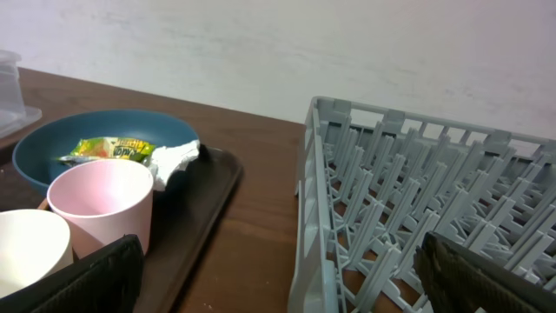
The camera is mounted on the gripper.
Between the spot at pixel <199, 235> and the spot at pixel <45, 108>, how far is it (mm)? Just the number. 416
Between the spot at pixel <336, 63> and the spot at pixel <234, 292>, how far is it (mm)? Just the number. 445
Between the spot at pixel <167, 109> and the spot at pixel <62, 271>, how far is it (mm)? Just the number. 551
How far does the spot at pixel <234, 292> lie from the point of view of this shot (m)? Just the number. 0.264
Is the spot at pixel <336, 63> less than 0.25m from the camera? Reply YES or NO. NO
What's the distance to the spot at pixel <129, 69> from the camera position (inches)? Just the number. 24.1
